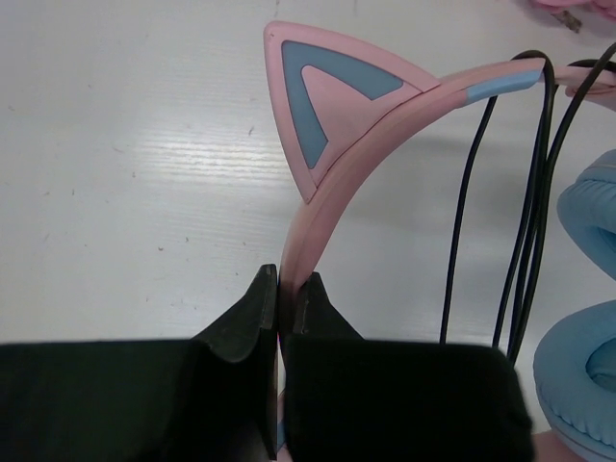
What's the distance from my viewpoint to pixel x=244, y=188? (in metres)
0.331 m
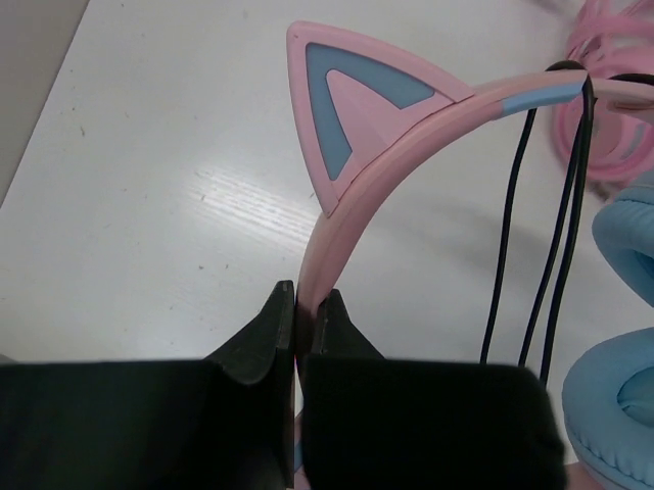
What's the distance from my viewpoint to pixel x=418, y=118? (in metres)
0.110 m
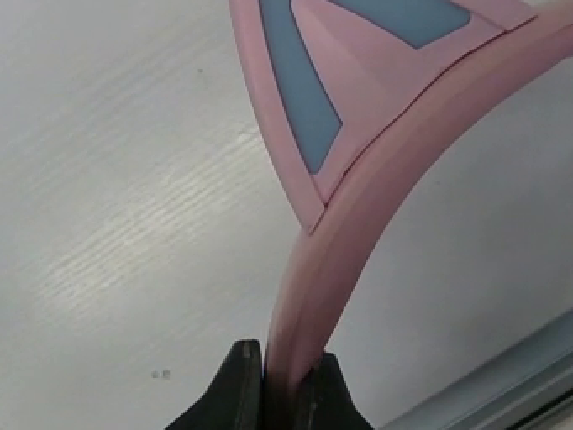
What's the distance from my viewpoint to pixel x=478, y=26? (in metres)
0.112 m
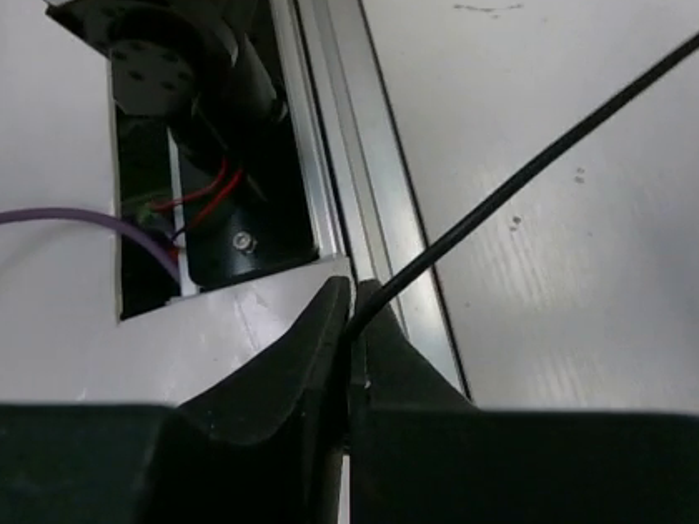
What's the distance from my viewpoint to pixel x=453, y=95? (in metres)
0.363 m
